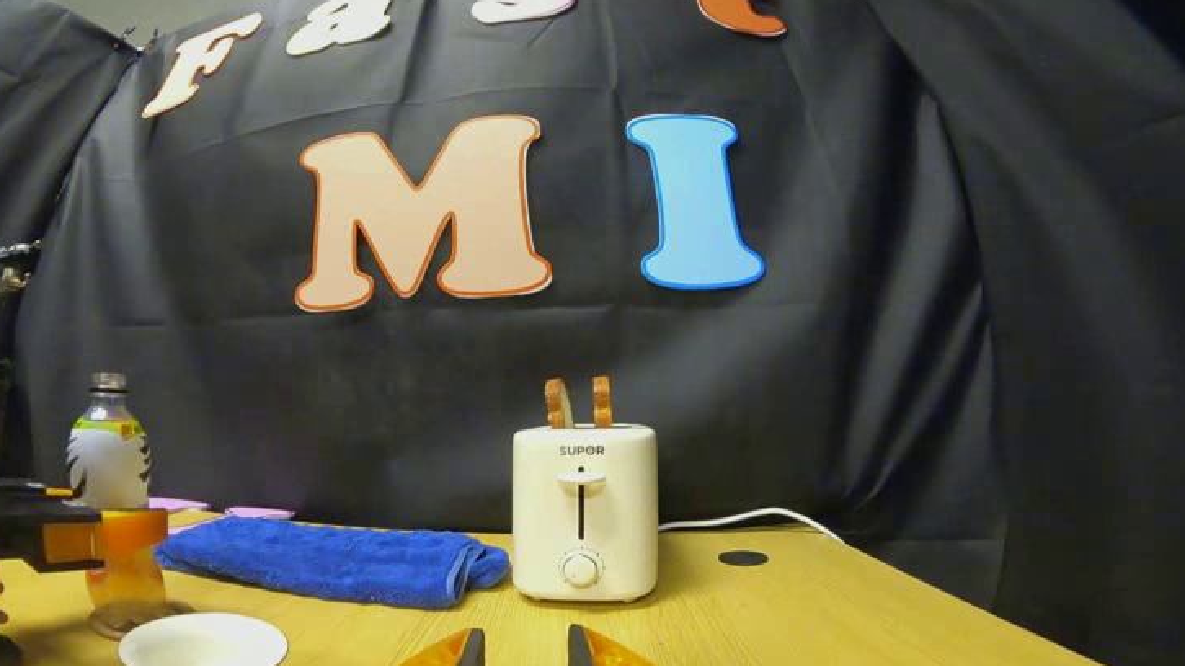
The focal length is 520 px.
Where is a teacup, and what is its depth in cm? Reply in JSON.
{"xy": [204, 658], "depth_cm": 20.5}
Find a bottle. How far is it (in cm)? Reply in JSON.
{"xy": [110, 446], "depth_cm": 28.5}
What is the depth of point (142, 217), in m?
0.851
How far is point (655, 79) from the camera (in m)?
0.689
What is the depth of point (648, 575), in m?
0.426
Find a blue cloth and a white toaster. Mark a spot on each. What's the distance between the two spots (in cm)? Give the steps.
Blue cloth: at (407, 568), depth ≈ 46.5 cm
White toaster: at (581, 466), depth ≈ 42.7 cm
Difference in the image plane ≈ 20.0 cm
Depth difference = 46.5 - 42.7 = 3.8 cm
Total distance = √(difference in the image plane² + depth difference²) = √(20.0² + 3.8²) = 20.4 cm
